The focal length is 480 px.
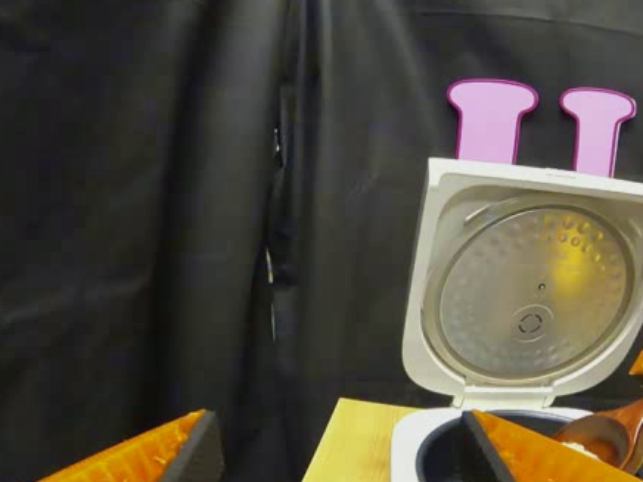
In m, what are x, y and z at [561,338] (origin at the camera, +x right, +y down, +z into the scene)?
(0.218, 0.105, 0.386)

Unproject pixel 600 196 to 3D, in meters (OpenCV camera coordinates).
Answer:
(0.219, -0.037, 0.322)

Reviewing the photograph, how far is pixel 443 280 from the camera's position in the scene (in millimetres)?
379

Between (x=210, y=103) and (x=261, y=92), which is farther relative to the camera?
(x=261, y=92)

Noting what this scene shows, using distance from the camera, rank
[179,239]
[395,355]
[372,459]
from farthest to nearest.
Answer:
[395,355]
[179,239]
[372,459]

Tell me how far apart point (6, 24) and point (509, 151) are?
2.317 ft

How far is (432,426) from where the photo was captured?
0.37m

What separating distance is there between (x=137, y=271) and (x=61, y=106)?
23.3 cm

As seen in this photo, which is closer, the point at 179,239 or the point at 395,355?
the point at 179,239

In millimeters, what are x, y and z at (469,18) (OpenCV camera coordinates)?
(250, -427, 690)

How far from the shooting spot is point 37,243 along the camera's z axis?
1.226ft

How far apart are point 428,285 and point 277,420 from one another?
0.62m

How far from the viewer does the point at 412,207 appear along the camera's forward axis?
75.3 centimetres

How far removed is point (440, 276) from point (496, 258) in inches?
1.96

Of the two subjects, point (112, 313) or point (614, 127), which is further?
point (614, 127)

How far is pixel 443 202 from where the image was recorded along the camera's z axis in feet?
1.14

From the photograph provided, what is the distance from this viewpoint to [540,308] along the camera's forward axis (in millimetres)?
381

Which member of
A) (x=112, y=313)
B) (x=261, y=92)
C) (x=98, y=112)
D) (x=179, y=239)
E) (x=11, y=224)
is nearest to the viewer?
(x=11, y=224)

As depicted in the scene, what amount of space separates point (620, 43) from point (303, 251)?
67.2cm

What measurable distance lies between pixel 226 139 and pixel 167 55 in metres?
0.18

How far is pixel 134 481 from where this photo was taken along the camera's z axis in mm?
99

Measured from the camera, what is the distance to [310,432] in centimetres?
83.9

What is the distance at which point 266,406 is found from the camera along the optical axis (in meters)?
0.83
